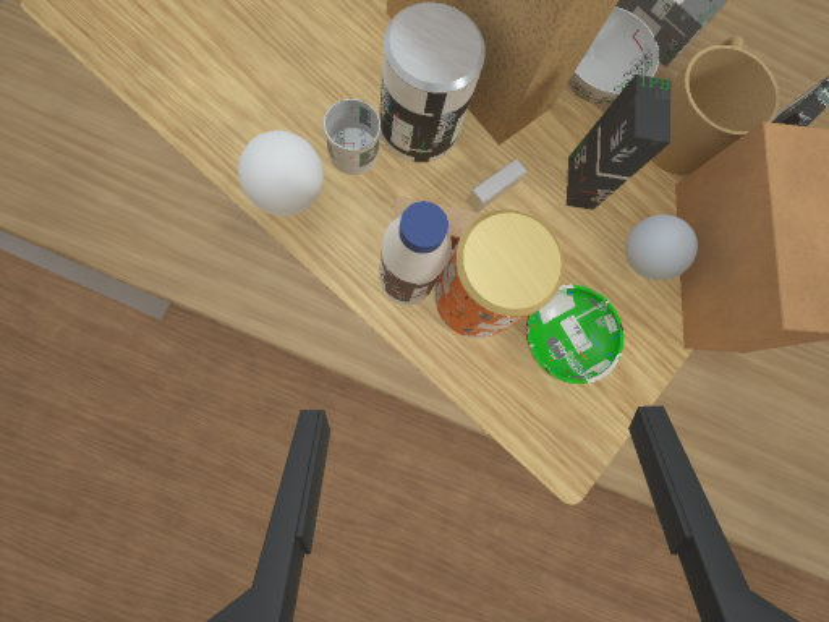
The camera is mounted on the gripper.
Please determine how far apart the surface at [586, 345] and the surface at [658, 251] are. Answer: 3.8 in
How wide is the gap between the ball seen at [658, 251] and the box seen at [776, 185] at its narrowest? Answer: 0.3 in
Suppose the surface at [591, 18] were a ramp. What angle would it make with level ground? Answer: 90 degrees
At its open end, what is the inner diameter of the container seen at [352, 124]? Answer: 1.7 in
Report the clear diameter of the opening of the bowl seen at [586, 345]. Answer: 3.1 in
